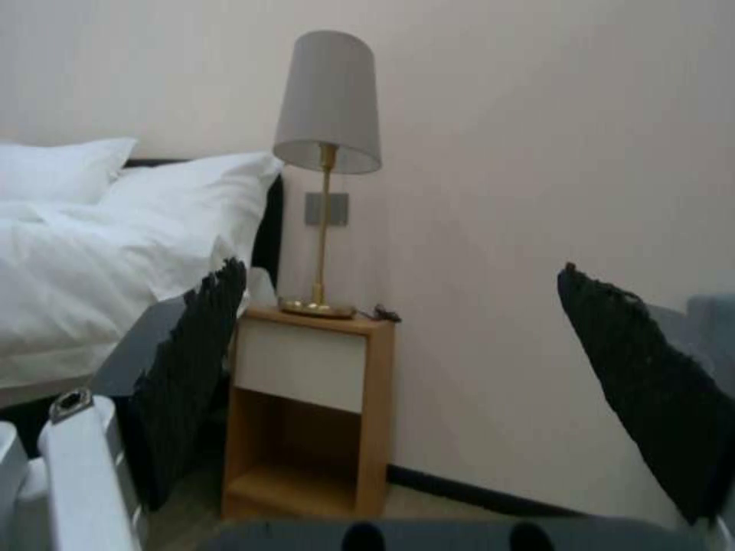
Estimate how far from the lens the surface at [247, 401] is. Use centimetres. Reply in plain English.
Seen from the camera, the surface at [247, 401] lies at a depth of 107.0 centimetres.

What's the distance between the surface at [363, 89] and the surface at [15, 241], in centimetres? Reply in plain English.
The distance from the surface at [363, 89] to the surface at [15, 241] is 78.2 centimetres.

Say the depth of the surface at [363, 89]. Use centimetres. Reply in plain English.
Looking through the camera, the surface at [363, 89] is about 103.1 centimetres away.

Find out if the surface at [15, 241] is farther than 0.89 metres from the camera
no

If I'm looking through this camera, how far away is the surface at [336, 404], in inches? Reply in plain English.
The distance between the lens and the surface at [336, 404] is 36.4 inches.

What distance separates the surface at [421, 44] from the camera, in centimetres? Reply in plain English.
From where the picture was taken, the surface at [421, 44] is about 134.2 centimetres away.

